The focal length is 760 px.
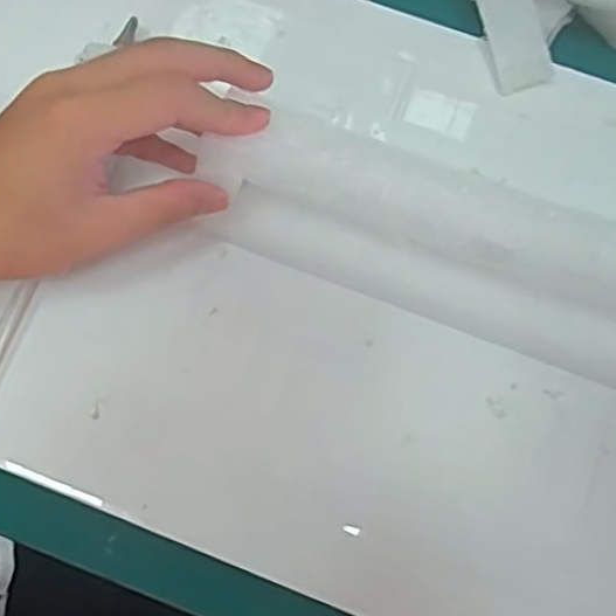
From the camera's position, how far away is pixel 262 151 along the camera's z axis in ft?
1.01

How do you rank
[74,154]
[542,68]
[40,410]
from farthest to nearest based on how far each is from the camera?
[542,68]
[40,410]
[74,154]

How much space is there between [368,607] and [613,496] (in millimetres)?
123

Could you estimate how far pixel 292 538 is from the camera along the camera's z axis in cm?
36.2

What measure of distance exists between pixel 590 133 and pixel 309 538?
255 mm

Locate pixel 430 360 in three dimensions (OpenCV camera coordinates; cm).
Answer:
(5.8, 2.5, 37.2)

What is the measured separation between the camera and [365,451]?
369 mm

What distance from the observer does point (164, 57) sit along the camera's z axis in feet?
0.95

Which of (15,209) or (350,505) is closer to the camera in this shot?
(15,209)

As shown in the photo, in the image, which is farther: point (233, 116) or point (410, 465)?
point (410, 465)

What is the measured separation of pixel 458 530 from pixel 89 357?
0.19 m

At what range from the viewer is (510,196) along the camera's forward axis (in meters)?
0.30

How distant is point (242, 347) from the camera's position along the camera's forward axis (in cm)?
36.9

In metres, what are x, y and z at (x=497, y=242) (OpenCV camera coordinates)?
(0.073, -0.026, 0.298)

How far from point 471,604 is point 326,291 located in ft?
0.51

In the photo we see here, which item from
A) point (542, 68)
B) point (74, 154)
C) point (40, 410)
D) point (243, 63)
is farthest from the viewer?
point (542, 68)

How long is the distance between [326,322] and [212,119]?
125mm

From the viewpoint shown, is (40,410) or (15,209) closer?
(15,209)

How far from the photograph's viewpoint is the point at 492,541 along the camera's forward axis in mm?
362

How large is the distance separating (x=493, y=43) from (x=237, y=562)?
291 millimetres

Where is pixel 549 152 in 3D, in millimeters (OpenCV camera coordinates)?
(128, -83, 407)

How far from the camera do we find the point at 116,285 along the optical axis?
1.204 feet

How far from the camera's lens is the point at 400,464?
14.51 inches
